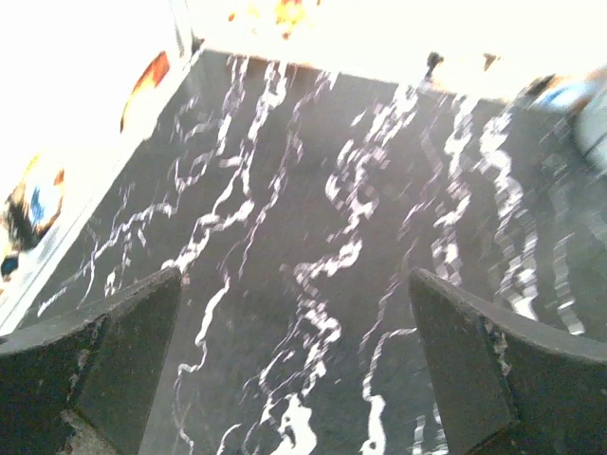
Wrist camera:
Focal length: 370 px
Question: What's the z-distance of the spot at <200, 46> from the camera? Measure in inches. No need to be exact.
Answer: around 20 inches

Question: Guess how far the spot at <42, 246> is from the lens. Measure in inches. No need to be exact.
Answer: around 15 inches

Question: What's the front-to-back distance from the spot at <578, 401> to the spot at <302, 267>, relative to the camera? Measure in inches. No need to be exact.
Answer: around 10 inches

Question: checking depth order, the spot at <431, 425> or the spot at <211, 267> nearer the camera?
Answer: the spot at <431, 425>

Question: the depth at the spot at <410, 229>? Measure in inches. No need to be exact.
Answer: around 14 inches

